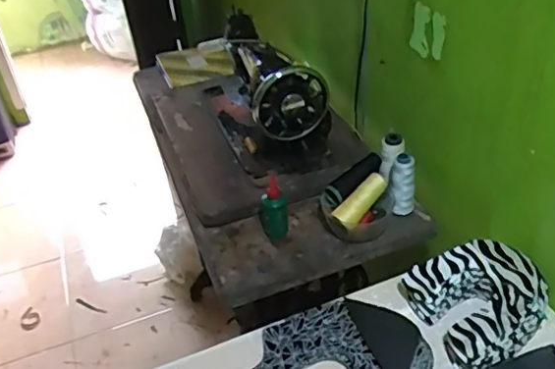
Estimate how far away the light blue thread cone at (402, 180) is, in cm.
98.2
